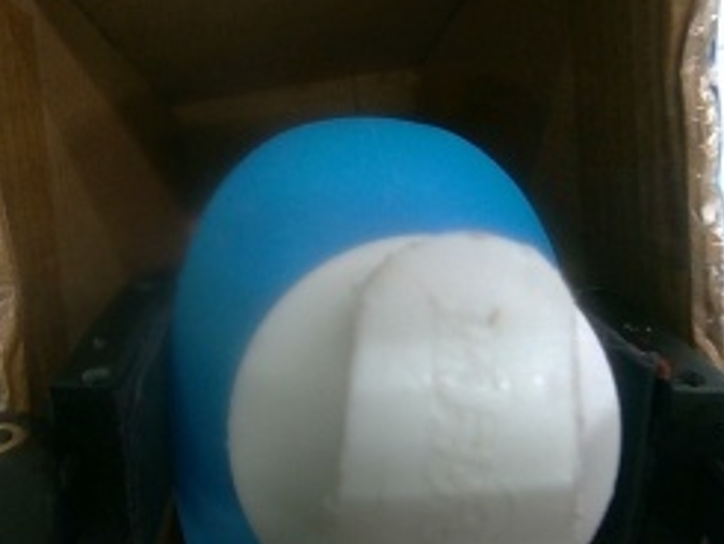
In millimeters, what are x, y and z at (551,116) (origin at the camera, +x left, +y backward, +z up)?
(-35, -125, 29)

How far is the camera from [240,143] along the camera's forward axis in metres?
0.237

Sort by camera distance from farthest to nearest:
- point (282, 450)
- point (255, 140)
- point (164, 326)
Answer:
point (255, 140) > point (164, 326) > point (282, 450)

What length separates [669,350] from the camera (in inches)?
3.00

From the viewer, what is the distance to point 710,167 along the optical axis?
86 mm

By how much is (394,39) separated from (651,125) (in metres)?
0.119

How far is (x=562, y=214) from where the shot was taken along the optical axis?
103 millimetres

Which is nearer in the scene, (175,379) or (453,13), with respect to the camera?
(175,379)

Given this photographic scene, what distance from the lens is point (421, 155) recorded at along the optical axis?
77mm

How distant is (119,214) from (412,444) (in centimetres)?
9.8

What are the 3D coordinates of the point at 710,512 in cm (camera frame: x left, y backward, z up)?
(-3.9, -7.7, -2.7)

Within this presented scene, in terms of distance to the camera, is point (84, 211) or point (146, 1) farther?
point (146, 1)

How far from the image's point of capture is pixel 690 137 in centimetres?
8.7

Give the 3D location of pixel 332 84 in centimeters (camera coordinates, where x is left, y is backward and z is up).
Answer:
(1.1, -23.5, 6.9)

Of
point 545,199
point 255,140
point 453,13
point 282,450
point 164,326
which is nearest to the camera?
point 282,450

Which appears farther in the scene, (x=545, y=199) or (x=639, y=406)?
(x=545, y=199)

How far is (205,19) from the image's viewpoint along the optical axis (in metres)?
0.148

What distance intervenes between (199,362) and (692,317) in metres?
0.056

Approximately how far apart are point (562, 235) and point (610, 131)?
0.018 m

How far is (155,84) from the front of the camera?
0.191 meters

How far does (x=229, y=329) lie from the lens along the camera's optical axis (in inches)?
2.85

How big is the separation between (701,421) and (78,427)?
0.067 meters

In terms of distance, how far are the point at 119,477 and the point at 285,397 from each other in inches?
0.90
